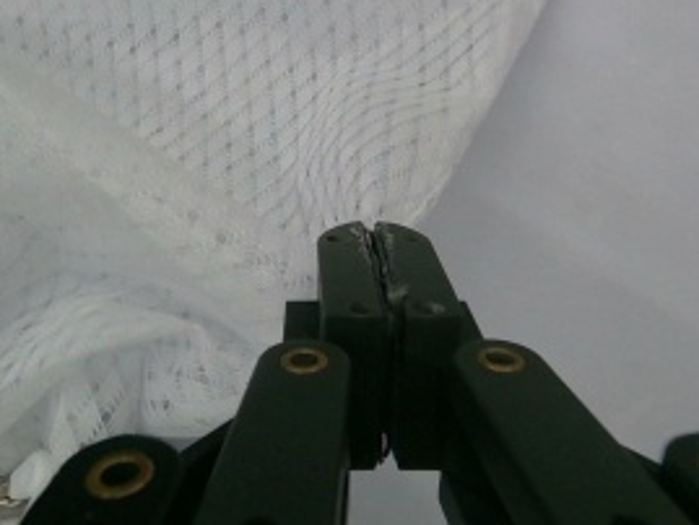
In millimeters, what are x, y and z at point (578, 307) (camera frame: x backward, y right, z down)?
(-157, 63, 13)

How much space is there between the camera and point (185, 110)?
0.177 m

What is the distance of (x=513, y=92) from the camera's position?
0.189 metres

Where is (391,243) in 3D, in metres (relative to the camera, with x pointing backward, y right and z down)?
(-0.102, 0.007, -0.003)

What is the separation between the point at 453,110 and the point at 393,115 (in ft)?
0.060

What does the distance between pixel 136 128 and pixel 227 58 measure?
0.037m

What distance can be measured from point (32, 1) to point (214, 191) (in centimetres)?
10.4

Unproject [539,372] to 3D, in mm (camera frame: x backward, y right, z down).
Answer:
(-73, 24, 14)

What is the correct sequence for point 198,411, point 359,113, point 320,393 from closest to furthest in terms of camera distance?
1. point 320,393
2. point 198,411
3. point 359,113

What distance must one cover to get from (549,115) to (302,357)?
0.143 metres

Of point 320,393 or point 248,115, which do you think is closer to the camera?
point 320,393

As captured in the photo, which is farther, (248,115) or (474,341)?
(248,115)

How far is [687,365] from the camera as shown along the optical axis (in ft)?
0.481

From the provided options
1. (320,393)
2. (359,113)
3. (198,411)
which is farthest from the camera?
(359,113)

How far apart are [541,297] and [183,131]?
0.118m

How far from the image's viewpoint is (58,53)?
19.0 cm

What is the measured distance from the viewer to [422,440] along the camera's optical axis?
3.17 inches

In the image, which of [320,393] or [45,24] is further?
[45,24]

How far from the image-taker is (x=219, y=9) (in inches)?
7.23

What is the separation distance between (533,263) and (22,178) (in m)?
0.160

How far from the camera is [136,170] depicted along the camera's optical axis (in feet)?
0.560

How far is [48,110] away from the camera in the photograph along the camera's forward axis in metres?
0.183

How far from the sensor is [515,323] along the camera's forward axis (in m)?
0.157
